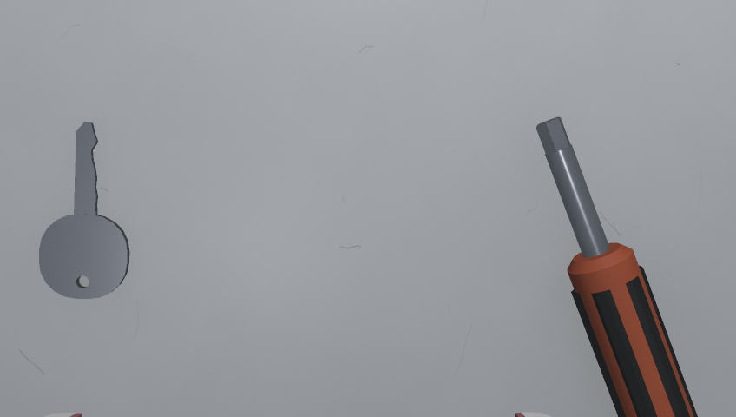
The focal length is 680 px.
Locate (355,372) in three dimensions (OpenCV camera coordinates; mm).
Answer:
(-4, 56, 233)

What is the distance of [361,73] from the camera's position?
0.23 metres

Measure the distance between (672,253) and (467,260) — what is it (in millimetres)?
75

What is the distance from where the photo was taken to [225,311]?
0.23 meters

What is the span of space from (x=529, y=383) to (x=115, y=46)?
7.09 inches

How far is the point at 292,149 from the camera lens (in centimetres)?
22.7

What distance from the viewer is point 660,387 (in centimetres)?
22.1

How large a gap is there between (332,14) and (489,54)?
0.06 metres

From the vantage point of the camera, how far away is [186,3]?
0.22 meters

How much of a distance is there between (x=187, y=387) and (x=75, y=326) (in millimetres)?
42

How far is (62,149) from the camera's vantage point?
21.9cm

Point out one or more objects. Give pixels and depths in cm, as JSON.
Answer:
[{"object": "screwdriver", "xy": [615, 301], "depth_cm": 21.8}, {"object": "key", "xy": [84, 236], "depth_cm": 21.8}]

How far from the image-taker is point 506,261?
237mm

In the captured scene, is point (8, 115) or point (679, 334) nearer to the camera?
point (8, 115)

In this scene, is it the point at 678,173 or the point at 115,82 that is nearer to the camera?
the point at 115,82

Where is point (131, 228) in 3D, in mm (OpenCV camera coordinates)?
(-77, 6, 223)

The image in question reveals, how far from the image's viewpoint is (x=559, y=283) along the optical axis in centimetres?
23.9

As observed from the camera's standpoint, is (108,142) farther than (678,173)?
No
